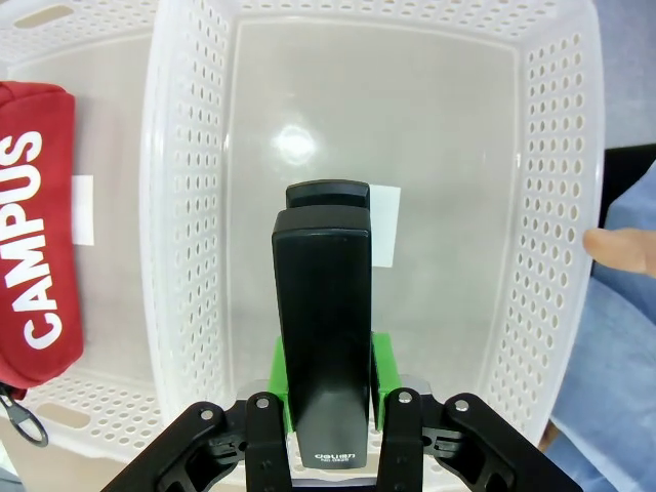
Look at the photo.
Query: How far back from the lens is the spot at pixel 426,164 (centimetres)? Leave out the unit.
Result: 21.8
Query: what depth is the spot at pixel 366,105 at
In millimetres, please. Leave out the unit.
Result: 211
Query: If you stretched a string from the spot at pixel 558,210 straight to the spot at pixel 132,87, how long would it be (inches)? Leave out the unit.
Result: 10.8
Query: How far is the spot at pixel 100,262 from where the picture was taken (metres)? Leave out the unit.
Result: 0.235
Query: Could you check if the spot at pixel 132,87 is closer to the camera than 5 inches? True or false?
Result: False.
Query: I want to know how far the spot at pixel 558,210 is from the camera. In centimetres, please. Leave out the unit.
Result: 17.8
